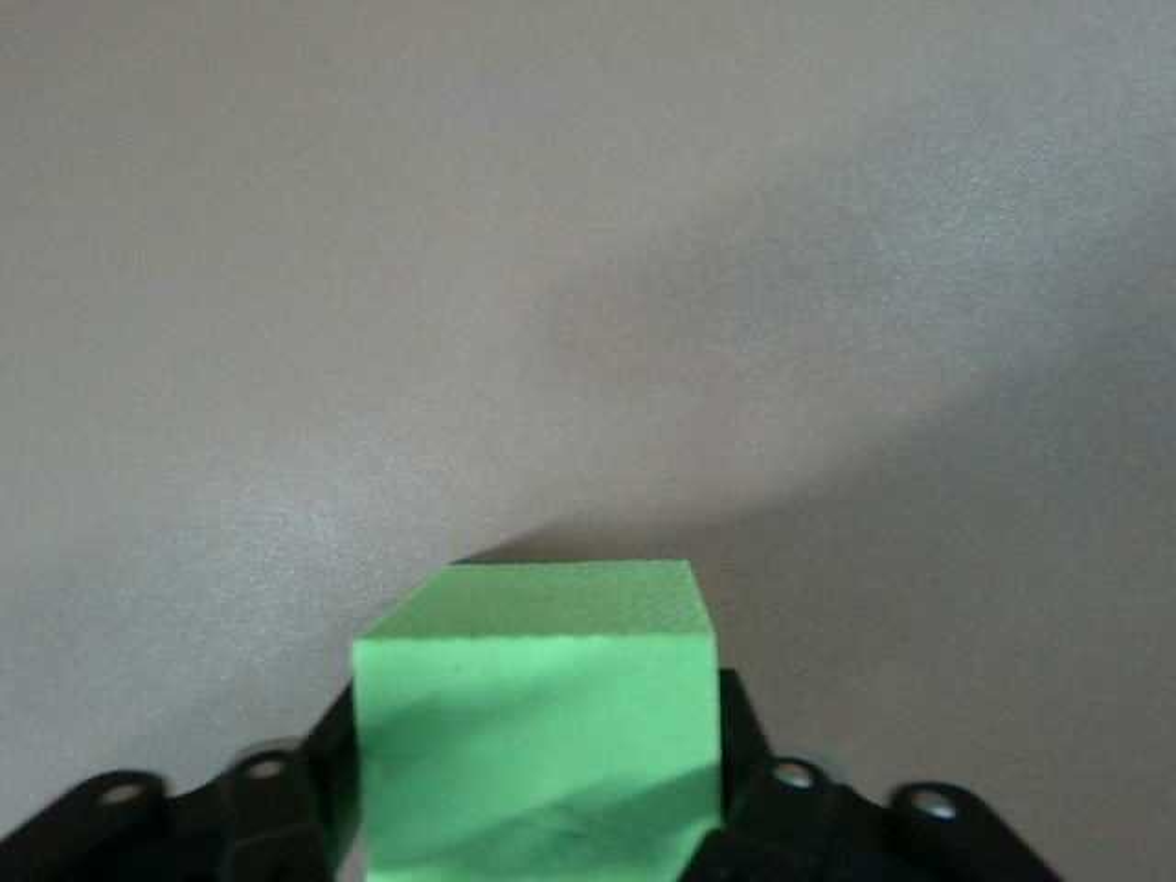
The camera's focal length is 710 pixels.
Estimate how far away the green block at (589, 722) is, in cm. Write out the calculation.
Physical size ≈ 5.9 cm
Edges: (360, 729), (718, 719)
Apparent size = √((718 − 360)² + (729 − 719)²) = 358 px
Depth = focal length × physical size ÷ apparent size = 710 × 5.9 ÷ 358 = 11.7 cm
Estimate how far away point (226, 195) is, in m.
0.177
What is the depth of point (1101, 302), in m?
0.168
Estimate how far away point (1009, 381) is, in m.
0.170
